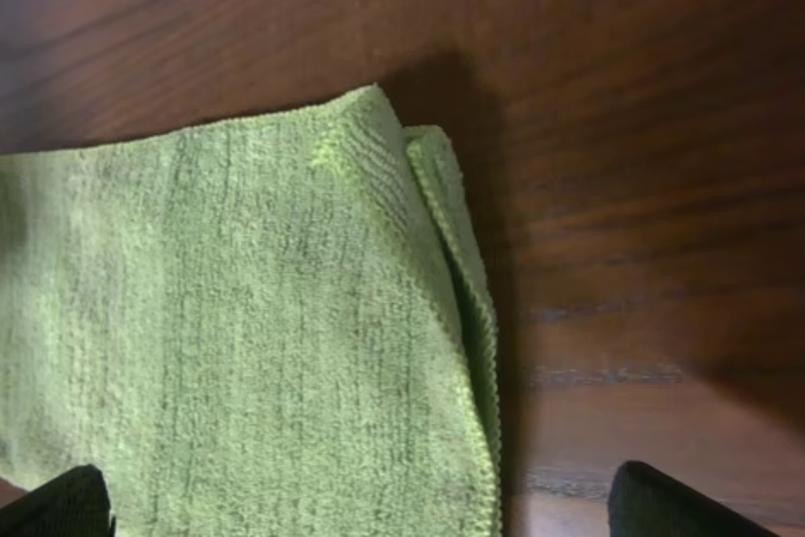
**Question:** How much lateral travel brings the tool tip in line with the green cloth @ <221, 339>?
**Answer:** Left 4.6 cm

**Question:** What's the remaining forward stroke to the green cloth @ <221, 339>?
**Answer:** Approx. 10.1 cm

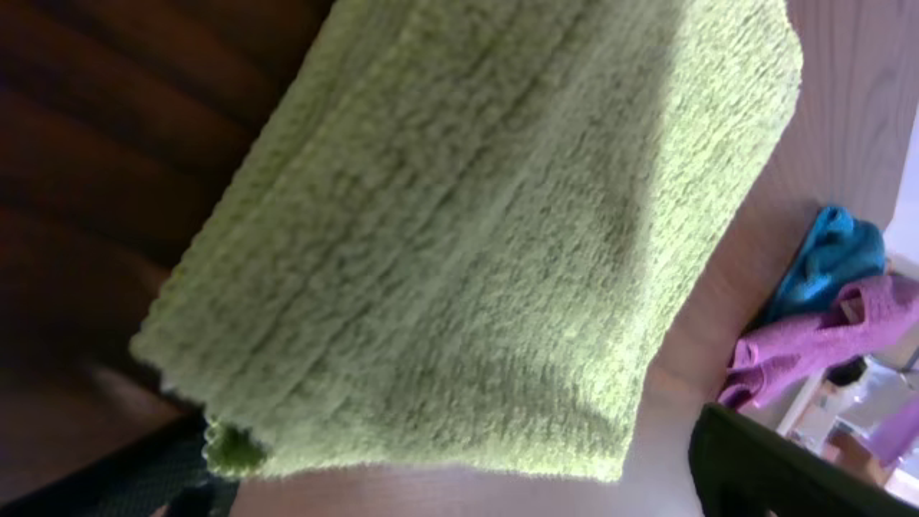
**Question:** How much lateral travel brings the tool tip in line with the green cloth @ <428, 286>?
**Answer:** Left 0.4 cm

